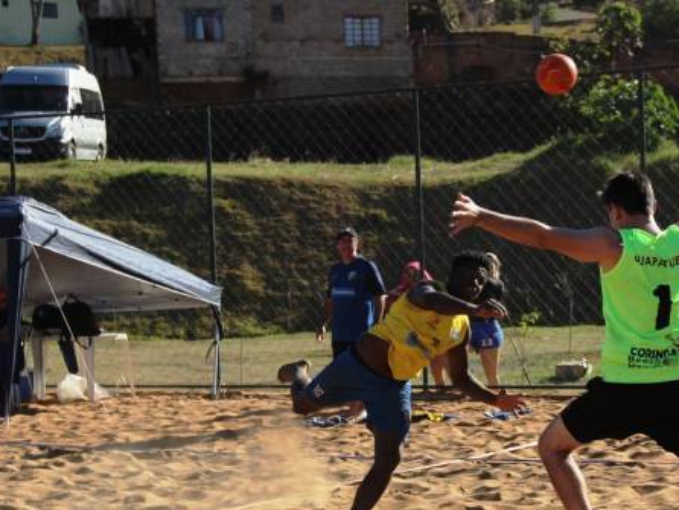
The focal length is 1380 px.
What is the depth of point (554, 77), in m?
8.180
